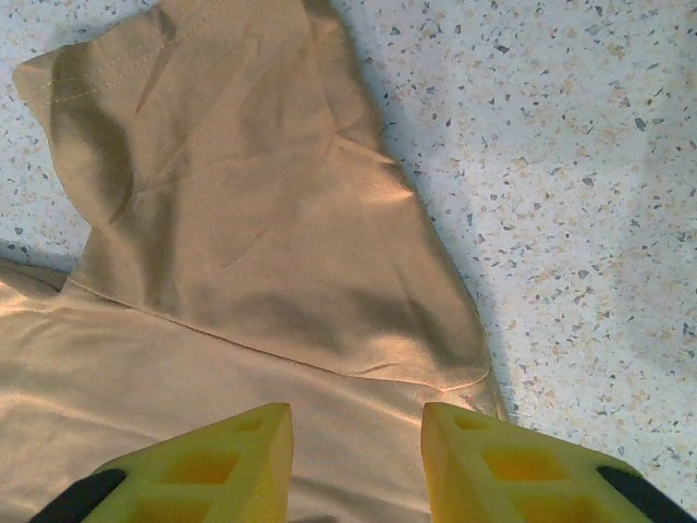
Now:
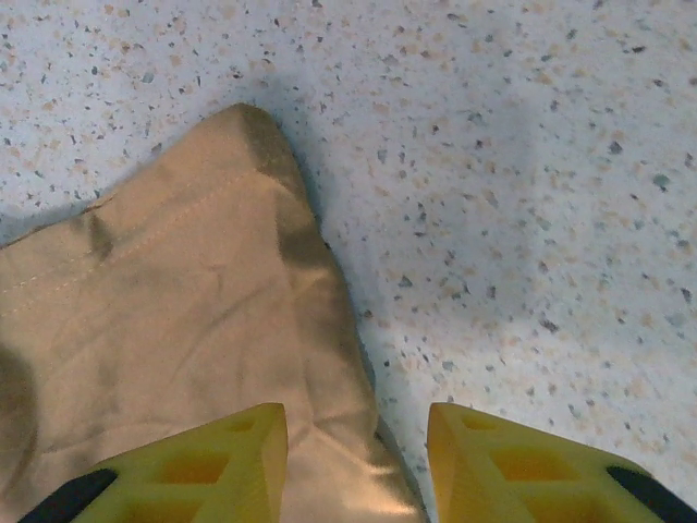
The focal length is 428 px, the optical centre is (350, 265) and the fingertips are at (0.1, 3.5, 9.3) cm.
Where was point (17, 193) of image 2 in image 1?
[97, 6]
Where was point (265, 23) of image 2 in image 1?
out of view
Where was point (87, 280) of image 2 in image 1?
[160, 55]
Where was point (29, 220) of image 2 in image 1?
[108, 26]
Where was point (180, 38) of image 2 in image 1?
out of view
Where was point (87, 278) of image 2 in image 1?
[160, 53]
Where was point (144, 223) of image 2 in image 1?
[199, 7]
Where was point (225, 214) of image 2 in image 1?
out of view
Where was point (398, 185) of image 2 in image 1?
out of view
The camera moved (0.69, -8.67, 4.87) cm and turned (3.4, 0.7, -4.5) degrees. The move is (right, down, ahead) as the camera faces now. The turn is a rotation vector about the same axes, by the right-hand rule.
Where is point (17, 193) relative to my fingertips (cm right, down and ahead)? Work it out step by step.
Same point in image 1: (97, 6)
Lens distortion: small
Without the rotation = (97, 6) rotated by (-3.4, -0.7, 4.5) degrees = (118, 19)
Disparity in y = 19 − 193 = -174 px
Pixels from centre = 19 − 265 = -246 px
Depth = (focal length × move down − pixels from centre × move ahead) / disparity = (428 × (-8.67) − (-246) × 4.87) / (-174) = (-3710.76 − (-1198.02)) / (-174) = -2512.74 / (-174) = 14.4 cm
Right of the camera = (x − centre x) × depth / focal length = (17 − 350) × 14.4 / 428 = -11.2 cm
Down from the camera = (y − centre y) × depth / focal length = (193 − 265) × 14.4 / 428 = -2.4 cm
From the fingertips = (right, down, depth) − fingertips = (-11.2, -2.4, 14.4) − (0.1, 3.5, 9.3) = (-11.3, -5.9, 5.1) cm
Would the fingertips close on that exact spot? no
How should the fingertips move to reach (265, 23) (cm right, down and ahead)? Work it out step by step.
Same point in image 1: out of view, so can't triangulate
Estimated depth ≈ 12.0 cm
Right of the camera = (x − centre x) × depth / focal length = (265 − 350) × 12.0 / 428 = -2.4 cm
Down from the camera = (y − centre y) × depth / focal length = (23 − 265) × 12.0 / 428 = -6.8 cm
From the fingertips = (right, down, depth) − fingertips = (-2.4, -6.8, 12.0) − (0.1, 3.5, 9.3) = (-2.5, -10.3, 2.7) cm
Would the fingertips close on that exact spot? no
